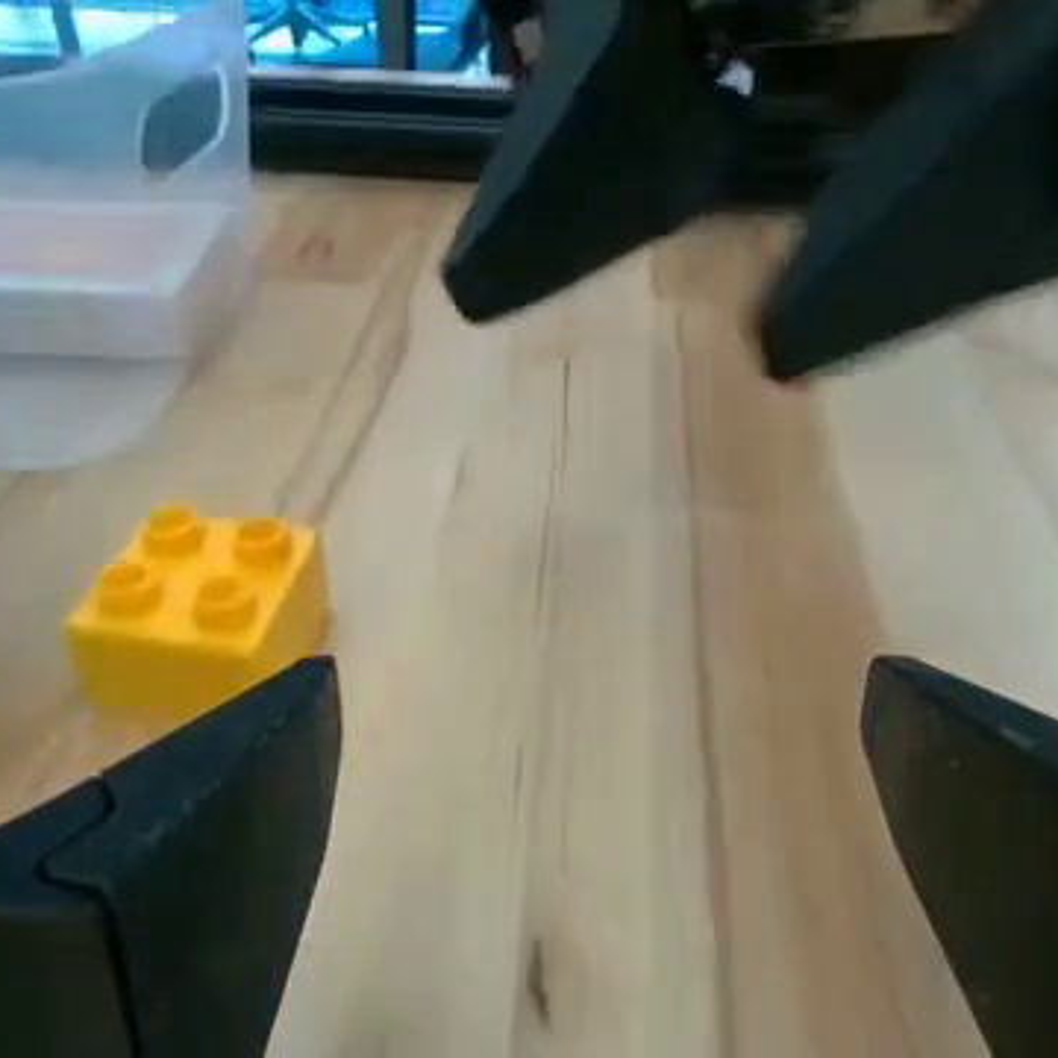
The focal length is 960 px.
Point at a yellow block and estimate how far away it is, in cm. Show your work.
Location: (204, 612)
Edges: (74, 612), (327, 612)
Size in pixels = 327 - 74 = 253 px
True size ≈ 4.1 cm
Depth = focal length · true size / size in pixels = 960 · 4.1 / 253 = 15.6 cm
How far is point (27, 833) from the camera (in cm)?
6.5
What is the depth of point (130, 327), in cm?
24.4
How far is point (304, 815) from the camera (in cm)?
9.1
